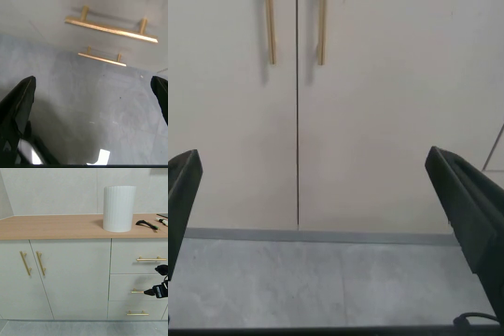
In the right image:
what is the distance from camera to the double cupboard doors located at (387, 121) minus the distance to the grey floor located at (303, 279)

Approximately -18.1 cm.

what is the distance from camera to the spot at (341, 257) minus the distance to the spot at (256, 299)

Approximately 12.2 cm.

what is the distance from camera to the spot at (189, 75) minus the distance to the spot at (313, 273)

Approximately -29.3 cm.

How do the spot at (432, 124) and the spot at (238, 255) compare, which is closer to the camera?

The spot at (432, 124).

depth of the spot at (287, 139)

Approximately 61.9 cm.

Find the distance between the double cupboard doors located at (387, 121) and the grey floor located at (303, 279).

Approximately 46.3 cm.

